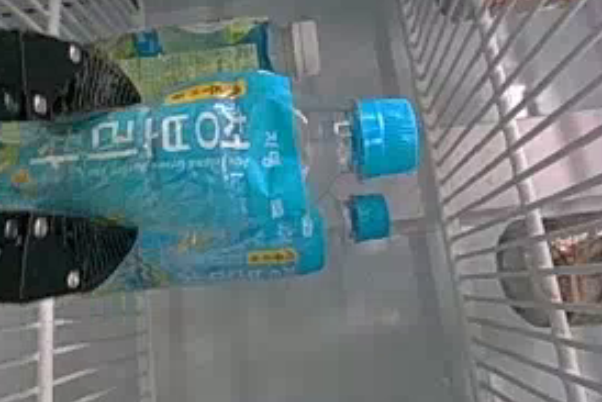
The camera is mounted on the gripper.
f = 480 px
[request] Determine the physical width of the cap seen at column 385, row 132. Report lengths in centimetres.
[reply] 2.3 centimeters.
